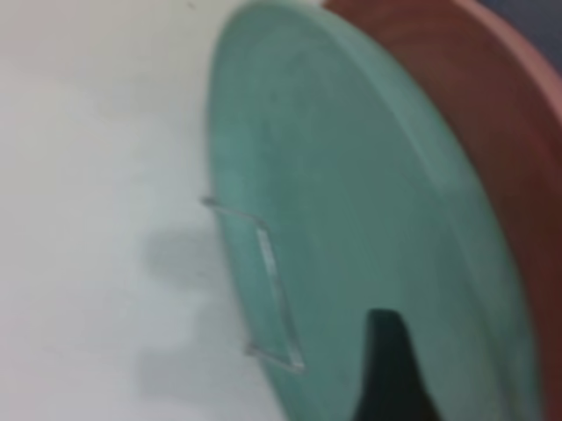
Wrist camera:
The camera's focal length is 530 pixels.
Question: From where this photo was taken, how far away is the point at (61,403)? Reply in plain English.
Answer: The point at (61,403) is at a depth of 280 mm.

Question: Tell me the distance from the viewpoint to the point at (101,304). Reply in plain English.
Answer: Looking through the camera, the point at (101,304) is about 287 mm away.

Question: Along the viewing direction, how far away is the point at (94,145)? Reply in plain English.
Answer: Looking through the camera, the point at (94,145) is about 289 mm away.

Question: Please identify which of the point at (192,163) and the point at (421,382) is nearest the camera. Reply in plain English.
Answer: Measured from the camera, the closer of the point at (192,163) and the point at (421,382) is the point at (421,382).

